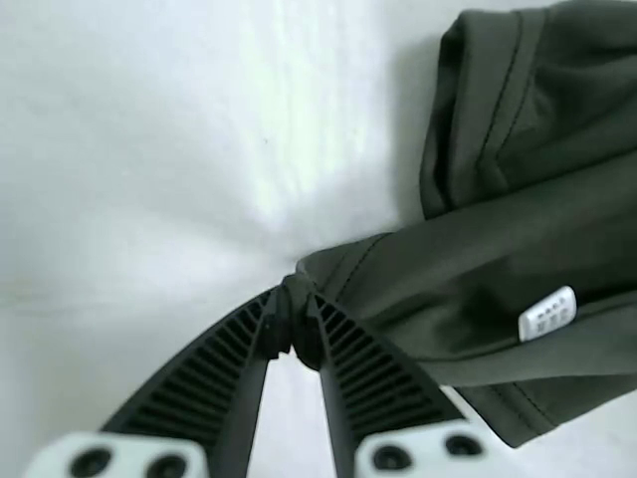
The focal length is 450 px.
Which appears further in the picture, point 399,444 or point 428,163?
point 428,163

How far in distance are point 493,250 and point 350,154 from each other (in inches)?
2.03

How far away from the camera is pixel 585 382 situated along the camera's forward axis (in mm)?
160

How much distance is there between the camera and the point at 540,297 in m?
0.14

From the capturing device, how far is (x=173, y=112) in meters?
0.14

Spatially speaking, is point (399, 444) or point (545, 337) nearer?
point (399, 444)

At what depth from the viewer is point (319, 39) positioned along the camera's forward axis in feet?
0.42

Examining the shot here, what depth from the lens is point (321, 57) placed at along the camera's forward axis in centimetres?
12.9

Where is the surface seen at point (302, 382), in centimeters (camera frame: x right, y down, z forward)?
(-0.6, 5.6, 17.5)

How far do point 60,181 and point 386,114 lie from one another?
0.10 metres

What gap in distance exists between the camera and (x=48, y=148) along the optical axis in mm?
140

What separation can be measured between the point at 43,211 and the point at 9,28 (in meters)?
0.06

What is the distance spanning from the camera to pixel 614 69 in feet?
0.39

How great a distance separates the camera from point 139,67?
0.13 m

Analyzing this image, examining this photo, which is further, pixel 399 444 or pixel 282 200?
pixel 282 200

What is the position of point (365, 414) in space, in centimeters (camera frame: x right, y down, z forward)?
(0.9, 3.2, 8.3)

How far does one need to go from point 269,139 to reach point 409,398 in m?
0.09
